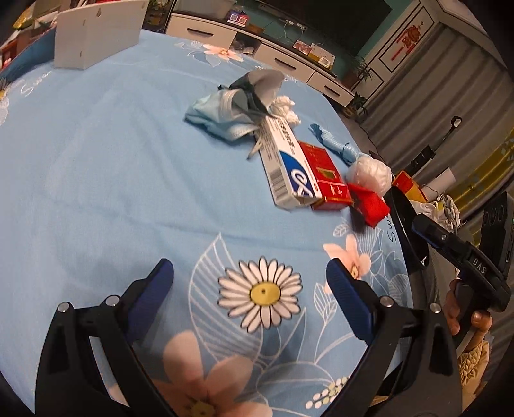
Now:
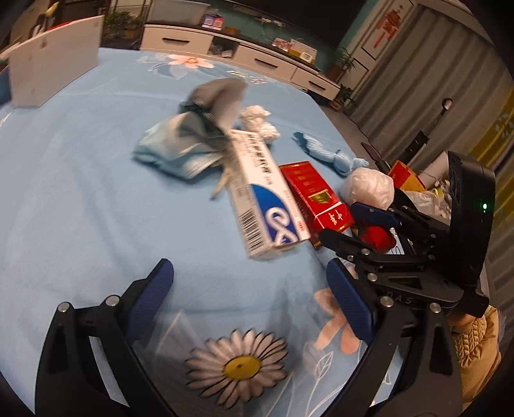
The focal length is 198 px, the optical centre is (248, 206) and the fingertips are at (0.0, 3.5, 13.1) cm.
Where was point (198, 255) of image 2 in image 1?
[236, 195]
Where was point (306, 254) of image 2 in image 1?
[318, 213]
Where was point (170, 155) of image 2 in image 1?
[221, 119]
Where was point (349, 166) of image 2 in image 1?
[355, 157]
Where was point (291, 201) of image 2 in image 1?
[309, 169]
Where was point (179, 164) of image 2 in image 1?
[226, 127]
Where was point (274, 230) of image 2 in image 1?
[296, 184]
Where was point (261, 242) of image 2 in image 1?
[286, 192]
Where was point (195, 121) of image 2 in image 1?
[243, 97]
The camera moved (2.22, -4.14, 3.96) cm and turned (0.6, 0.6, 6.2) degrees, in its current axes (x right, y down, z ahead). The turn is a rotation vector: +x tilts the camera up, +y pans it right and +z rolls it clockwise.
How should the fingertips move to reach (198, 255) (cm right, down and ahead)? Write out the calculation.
Match in image 1: (236, 195)
Lens distortion: small
Without the rotation = (236, 195) rotated by (-0.6, -0.6, -6.2) degrees = (233, 199)
Shift in y = 199 - 255 = -56 px
Pixels from centre = 199 - 206 = -7 px
Depth = (focal length × move down - pixels from centre × move ahead) / shift = (198 × (-4.14) - (-7) × 3.96) / (-56) = (-819.72 - (-27.72)) / (-56) = -792 / (-56) = 14.1 cm
Right of the camera ≈ -3.7 cm
Down from the camera ≈ 3.7 cm
Offset = (right, down, depth) - fingertips = (-3.7, 3.7, 14.1) - (0.0, 3.5, 13.1) = (-3.7, 0.2, 1.0) cm
Between the fingers? maybe
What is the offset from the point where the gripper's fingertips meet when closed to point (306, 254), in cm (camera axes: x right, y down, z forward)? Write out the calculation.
Match in image 1: (318, 213)
Lens distortion: too large to triangulate
Estimated depth ≈ 17.1 cm
Right of the camera ≈ 5.2 cm
Down from the camera ≈ 4.4 cm
Offset = (right, down, depth) - fingertips = (5.2, 4.4, 17.1) - (0.0, 3.5, 13.1) = (5.2, 0.9, 4.0) cm
Between the fingers? no
